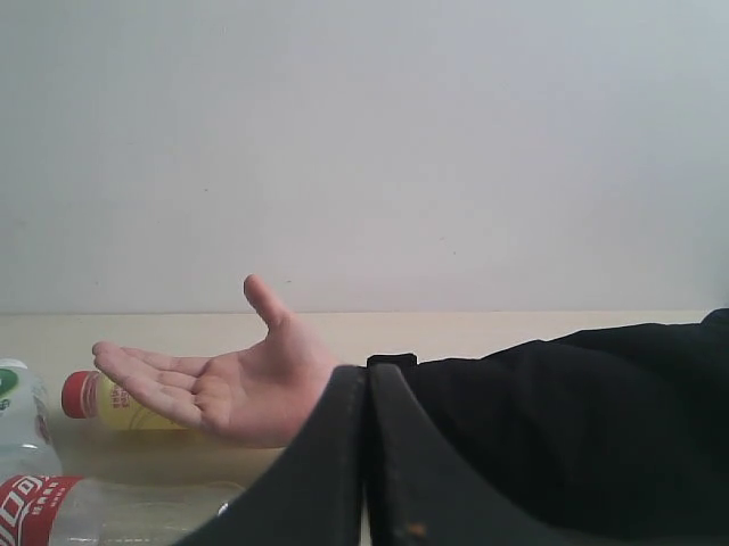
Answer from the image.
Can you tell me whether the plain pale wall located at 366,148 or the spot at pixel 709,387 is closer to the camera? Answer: spot at pixel 709,387
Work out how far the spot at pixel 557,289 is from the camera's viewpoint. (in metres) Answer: 0.711
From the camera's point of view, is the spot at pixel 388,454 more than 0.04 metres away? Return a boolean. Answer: True
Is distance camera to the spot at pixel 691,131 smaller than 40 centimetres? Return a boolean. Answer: False
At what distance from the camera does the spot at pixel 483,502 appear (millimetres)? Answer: 70
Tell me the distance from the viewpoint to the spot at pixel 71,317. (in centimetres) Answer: 70.8
